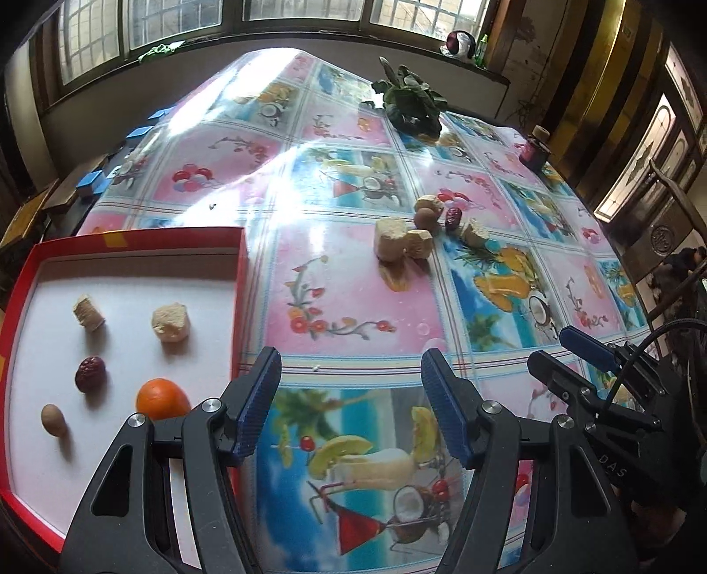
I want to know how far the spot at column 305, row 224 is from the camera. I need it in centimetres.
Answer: 23.7 cm
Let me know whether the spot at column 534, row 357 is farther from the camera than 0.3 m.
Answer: no
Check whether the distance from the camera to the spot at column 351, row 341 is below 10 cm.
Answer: no
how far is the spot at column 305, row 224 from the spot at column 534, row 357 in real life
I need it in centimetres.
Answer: 21.1 cm
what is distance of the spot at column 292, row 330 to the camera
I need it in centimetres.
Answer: 18.0 cm
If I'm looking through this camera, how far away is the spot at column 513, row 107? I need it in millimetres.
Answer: 1076 mm
